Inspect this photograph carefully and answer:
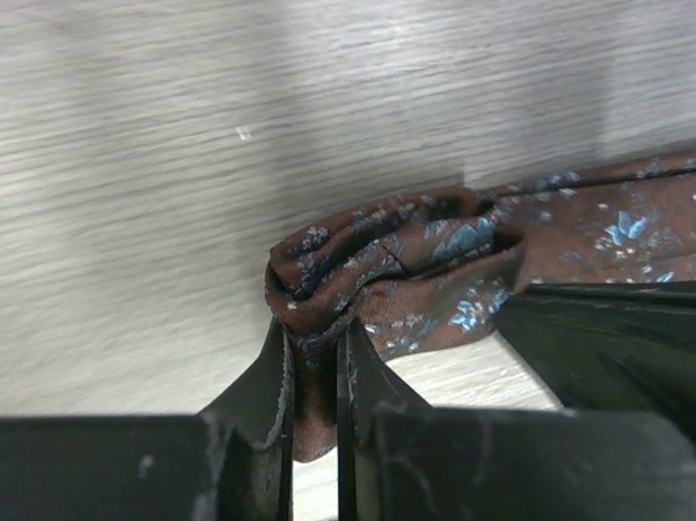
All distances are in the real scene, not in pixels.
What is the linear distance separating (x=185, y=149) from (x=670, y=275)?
0.610ft

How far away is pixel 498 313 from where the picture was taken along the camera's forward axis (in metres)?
0.156

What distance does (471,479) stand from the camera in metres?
0.032

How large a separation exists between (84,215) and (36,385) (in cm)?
6.3

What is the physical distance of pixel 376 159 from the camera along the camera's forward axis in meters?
0.165

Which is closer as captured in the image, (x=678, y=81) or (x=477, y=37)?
(x=477, y=37)

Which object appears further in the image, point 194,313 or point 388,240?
point 194,313

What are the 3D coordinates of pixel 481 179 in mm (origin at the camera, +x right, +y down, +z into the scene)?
(46, -28, 177)

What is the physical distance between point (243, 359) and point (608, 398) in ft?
0.379

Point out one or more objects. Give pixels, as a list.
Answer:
- tie [439, 257]

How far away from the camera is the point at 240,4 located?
137 millimetres

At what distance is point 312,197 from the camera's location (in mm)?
164

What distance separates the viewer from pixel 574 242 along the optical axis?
0.593ft

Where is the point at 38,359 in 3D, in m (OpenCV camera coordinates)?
(-0.100, 0.032, 0.163)

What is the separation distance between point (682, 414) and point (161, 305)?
0.148 metres

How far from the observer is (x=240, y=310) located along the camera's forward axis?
17.4cm

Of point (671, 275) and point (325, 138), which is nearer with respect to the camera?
point (325, 138)

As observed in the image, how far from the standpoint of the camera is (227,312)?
0.173 m
